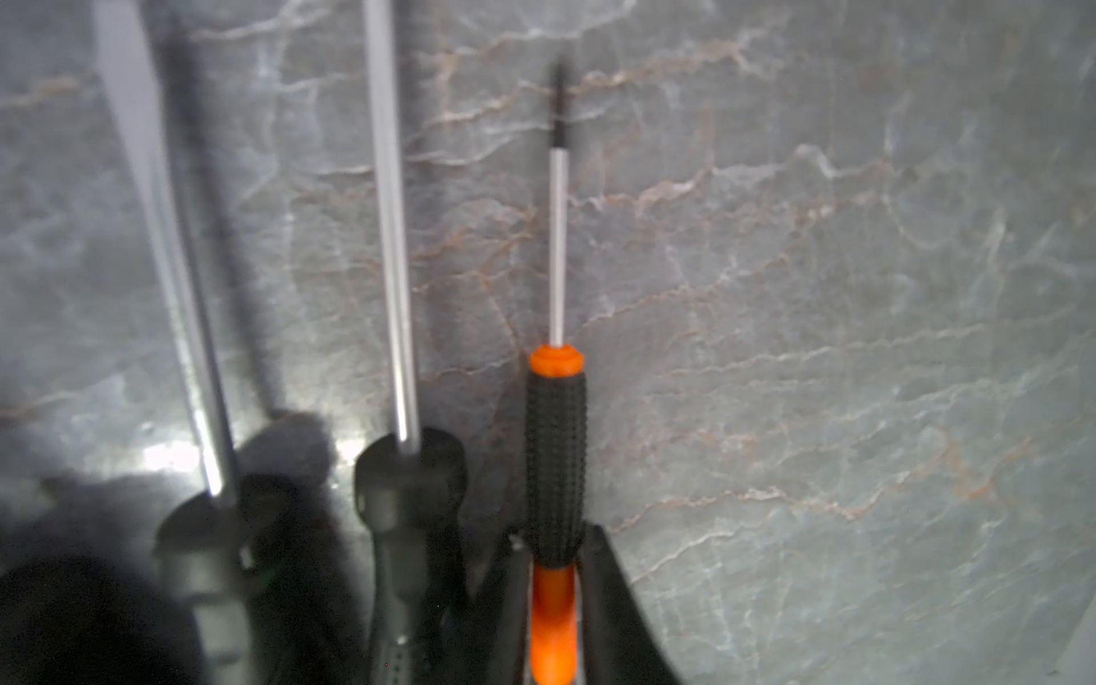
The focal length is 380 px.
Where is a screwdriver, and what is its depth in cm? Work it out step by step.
Location: (553, 389)
Opposite edges: (529, 372), (583, 372)
Size in the image = 583 - 529 = 54 px
Real size ≈ 1.1 cm
Depth = focal length * real size / size in the image = 380 * 1.1 / 54 = 7.7 cm
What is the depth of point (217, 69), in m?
0.061
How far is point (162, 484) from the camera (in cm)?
7.7
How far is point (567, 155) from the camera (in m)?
0.074
